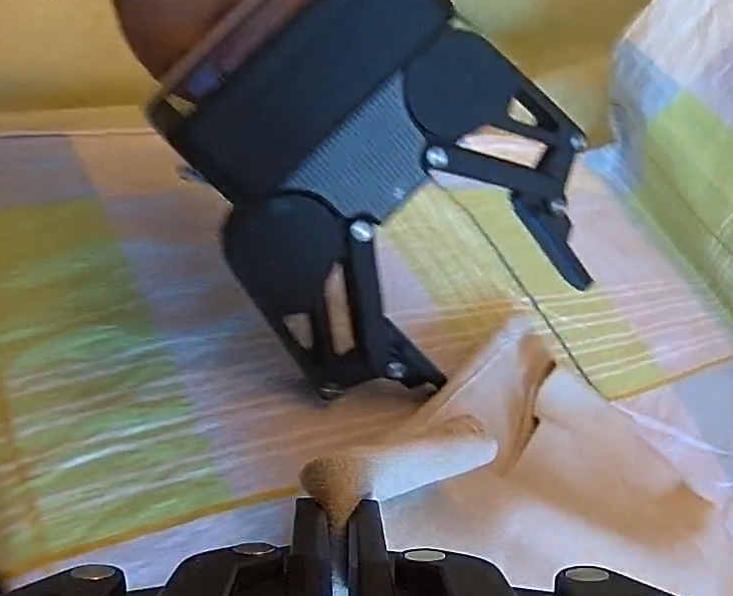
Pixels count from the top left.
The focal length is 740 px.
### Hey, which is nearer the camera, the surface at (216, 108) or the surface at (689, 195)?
the surface at (216, 108)

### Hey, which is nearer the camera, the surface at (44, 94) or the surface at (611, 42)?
the surface at (44, 94)

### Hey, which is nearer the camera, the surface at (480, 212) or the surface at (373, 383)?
the surface at (373, 383)

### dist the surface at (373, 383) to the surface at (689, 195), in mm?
approx. 346 mm

